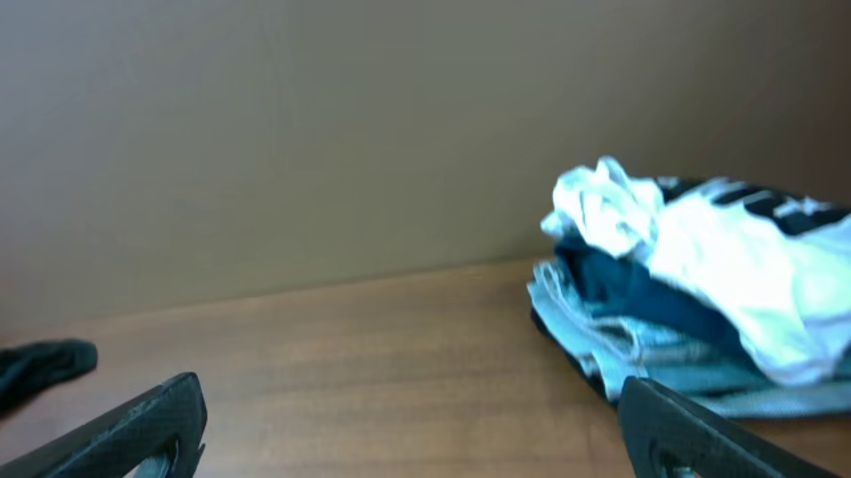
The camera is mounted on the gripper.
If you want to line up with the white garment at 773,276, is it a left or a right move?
right
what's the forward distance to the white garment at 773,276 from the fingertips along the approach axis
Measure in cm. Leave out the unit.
19.3
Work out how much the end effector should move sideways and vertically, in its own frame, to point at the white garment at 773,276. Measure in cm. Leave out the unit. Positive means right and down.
24.7, 7.9
